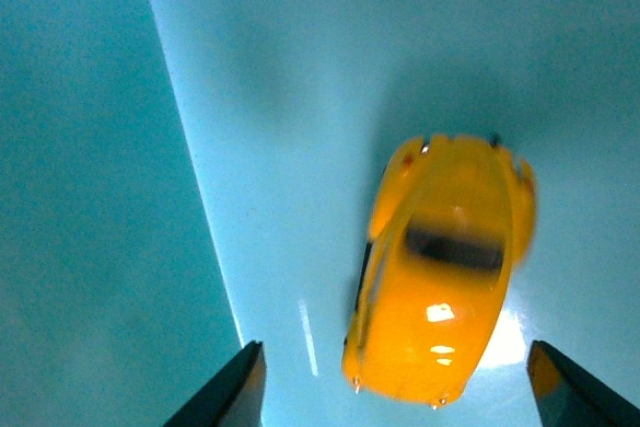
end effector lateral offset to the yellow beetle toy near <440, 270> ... Right 14mm
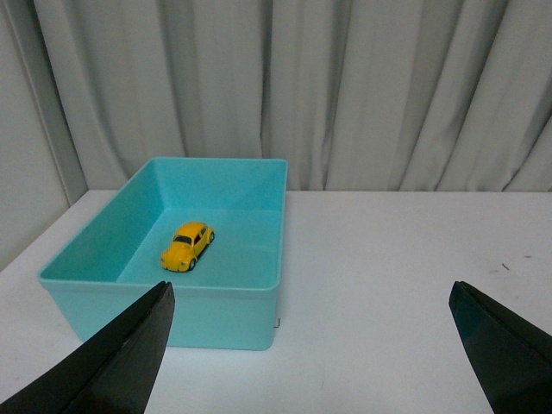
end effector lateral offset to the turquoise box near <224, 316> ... Left 59mm
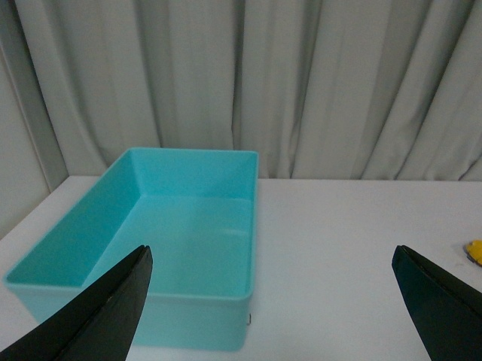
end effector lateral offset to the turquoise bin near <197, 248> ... Left 75mm
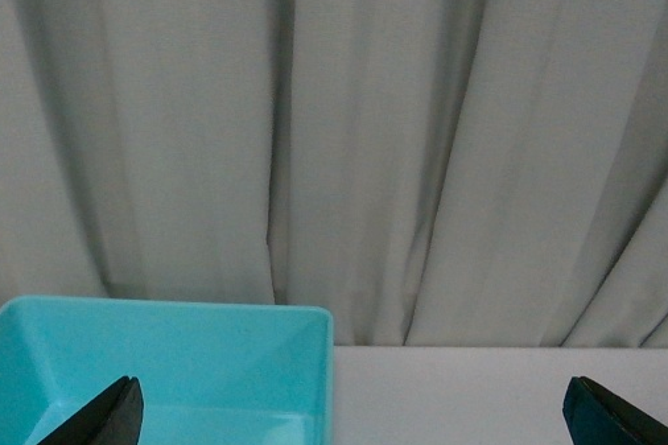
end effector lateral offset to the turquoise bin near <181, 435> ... Left 100mm
